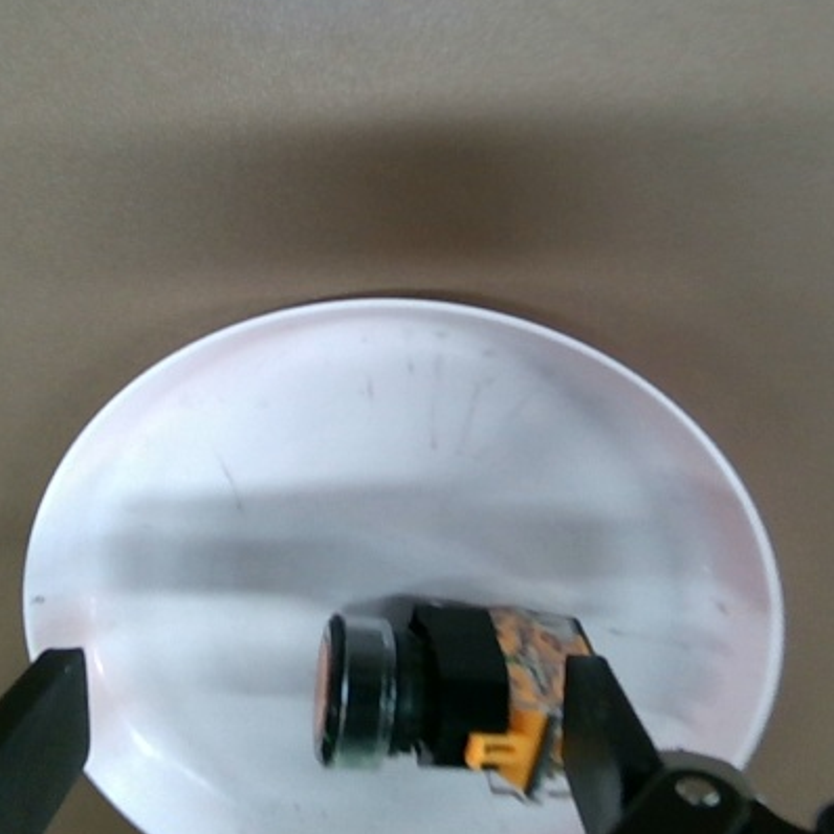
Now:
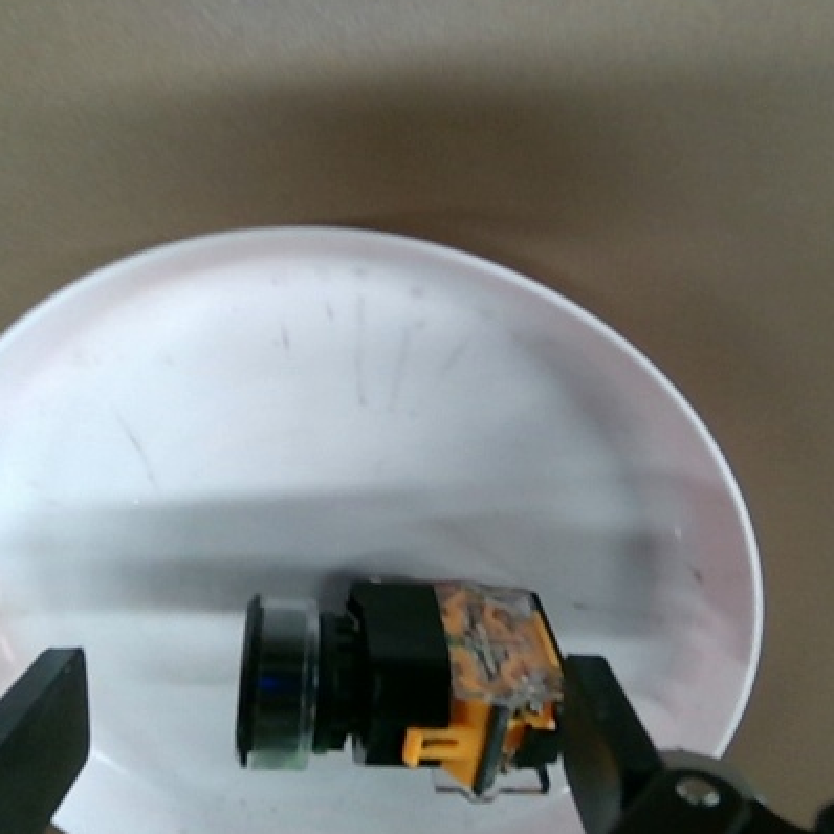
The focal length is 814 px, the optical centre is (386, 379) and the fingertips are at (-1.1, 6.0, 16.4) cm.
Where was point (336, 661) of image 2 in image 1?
[410, 674]
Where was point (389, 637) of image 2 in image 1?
[454, 655]
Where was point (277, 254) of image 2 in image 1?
[368, 318]
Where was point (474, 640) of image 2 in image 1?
[527, 658]
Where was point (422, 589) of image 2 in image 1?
[478, 613]
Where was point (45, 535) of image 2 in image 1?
[141, 556]
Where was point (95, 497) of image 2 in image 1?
[188, 523]
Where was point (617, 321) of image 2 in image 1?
[653, 376]
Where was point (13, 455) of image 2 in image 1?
[120, 485]
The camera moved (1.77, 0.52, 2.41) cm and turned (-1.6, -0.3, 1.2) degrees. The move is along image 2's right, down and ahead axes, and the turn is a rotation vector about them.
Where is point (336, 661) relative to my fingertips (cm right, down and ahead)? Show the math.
Same point in image 1: (410, 674)
Lens distortion: small
With the camera's turn undone = (410, 674) rotated by (1.6, 0.3, -1.2) degrees = (420, 648)
Shift in x = 420 − 336 = 84 px
Pixels from centre = 420 − 386 = 34 px
Depth = (focal length × move right − pixels from centre × move ahead) / shift = (814 × 1.77 − 34 × 2.41) / 84 = (1440.78 − 81.94) / 84 = 1358.84 / 84 = 16.2 cm
Right of the camera = (x − centre x) × depth / focal length = (336 − 386) × 16.2 / 814 = -1.0 cm
Down from the camera = (y − centre y) × depth / focal length = (661 − 379) × 16.2 / 814 = 5.6 cm
From the fingertips = (right, down, depth) − fingertips = (-1.0, 5.6, 16.2) − (-1.1, 6.0, 16.4) = (0.1, -0.4, -0.2) cm
Would closing now pinch that exact spot? yes
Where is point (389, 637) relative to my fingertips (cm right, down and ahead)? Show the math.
Same point in image 1: (454, 655)
Lens distortion: small
With the camera's turn undone = (454, 655) rotated by (1.6, 0.3, -1.2) degrees = (463, 629)
Shift in x = 463 − 389 = 74 px
Pixels from centre = 463 − 386 = 77 px
Depth = (focal length × move right − pixels from centre × move ahead) / shift = (814 × 1.77 − 77 × 2.41) / 74 = (1440.78 − 185.57) / 74 = 1255.21 / 74 = 17.0 cm
Right of the camera = (x − centre x) × depth / focal length = (389 − 386) × 17.0 / 814 = 0.1 cm
Down from the camera = (y − centre y) × depth / focal length = (637 − 379) × 17.0 / 814 = 5.4 cm
From the fingertips = (right, down, depth) − fingertips = (0.1, 5.4, 17.0) − (-1.1, 6.0, 16.4) = (1.2, -0.6, 0.6) cm
Would closing now pinch that exact spot? maybe
